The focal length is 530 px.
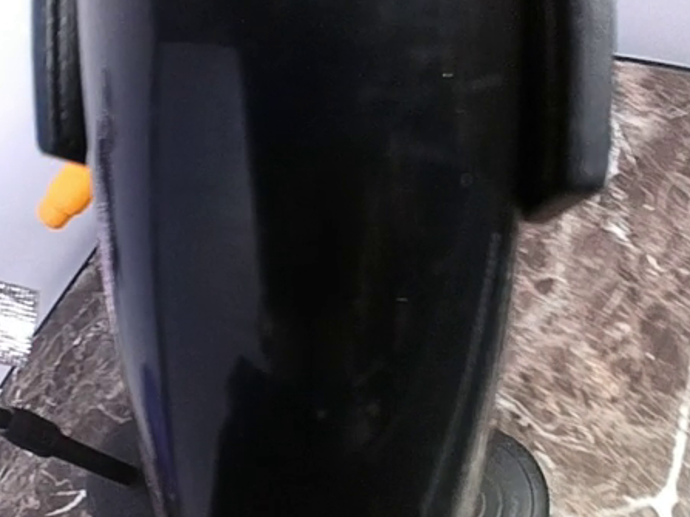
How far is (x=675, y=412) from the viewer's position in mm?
292

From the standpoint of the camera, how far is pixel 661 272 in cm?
35.0

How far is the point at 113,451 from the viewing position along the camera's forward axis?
385 mm

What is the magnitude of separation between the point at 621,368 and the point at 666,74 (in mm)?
326

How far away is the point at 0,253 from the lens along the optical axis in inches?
19.30

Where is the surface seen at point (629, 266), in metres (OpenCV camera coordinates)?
(0.214, 0.007, 0.362)

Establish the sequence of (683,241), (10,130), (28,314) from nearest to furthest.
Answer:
(28,314), (683,241), (10,130)

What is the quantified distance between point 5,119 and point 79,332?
0.240m

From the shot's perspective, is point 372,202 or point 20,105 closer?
point 372,202

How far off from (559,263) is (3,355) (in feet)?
1.197

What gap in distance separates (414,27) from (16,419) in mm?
319

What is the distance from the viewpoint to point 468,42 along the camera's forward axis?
44 mm

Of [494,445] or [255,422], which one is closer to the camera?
[255,422]

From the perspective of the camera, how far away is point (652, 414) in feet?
0.974

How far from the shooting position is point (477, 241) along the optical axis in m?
0.050

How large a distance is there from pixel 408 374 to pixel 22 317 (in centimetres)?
20.1

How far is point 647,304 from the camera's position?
0.340 m

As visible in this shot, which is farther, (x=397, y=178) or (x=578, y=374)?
(x=578, y=374)

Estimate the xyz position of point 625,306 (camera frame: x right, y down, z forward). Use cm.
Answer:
(20.3, 3.5, 34.6)

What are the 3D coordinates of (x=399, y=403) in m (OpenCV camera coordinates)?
(0.006, 0.015, 0.052)

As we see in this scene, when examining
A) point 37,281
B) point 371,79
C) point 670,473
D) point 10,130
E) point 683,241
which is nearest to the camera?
point 371,79

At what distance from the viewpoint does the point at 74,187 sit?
0.306 meters

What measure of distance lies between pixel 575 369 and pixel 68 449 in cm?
34.3
